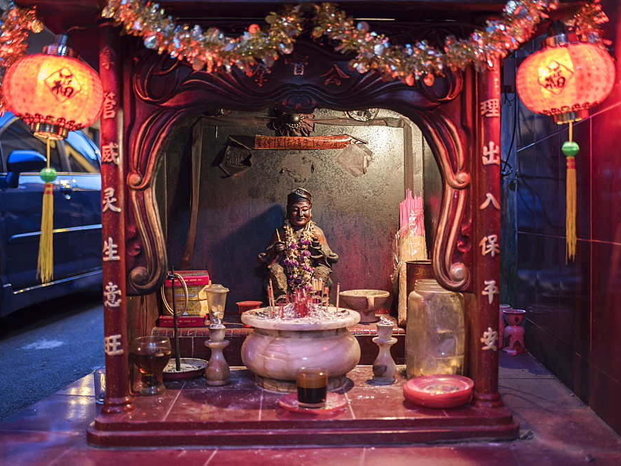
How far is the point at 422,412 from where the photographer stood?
3.36 m

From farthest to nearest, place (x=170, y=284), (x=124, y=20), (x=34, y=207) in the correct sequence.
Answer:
(x=34, y=207) → (x=170, y=284) → (x=124, y=20)

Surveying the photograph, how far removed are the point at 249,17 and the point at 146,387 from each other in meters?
2.44

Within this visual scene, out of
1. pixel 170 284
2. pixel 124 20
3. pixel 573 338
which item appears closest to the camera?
pixel 124 20

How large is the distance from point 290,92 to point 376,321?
2239 mm

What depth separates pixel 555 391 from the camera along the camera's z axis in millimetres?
4056

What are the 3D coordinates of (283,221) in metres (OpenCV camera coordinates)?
(-0.26, -0.11, 5.38)

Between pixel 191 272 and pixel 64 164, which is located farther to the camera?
pixel 64 164

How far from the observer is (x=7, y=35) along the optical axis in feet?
10.2

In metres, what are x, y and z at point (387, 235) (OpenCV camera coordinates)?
(0.73, 0.03, 5.39)

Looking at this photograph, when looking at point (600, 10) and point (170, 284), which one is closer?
point (600, 10)

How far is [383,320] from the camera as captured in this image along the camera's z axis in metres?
4.12

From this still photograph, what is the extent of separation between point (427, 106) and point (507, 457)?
81.1 inches

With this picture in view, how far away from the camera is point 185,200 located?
209 inches

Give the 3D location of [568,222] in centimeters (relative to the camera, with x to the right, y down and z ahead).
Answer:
(145, -6, 320)

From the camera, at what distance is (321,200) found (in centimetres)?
541

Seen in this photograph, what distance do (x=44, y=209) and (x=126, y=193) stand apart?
1.54 feet

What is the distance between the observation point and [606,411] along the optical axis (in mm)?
3447

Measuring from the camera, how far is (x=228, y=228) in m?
5.34

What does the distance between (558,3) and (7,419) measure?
408 centimetres

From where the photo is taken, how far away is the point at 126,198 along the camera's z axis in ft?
11.4

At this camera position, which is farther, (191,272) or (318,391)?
(191,272)

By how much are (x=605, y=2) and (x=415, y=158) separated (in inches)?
90.5
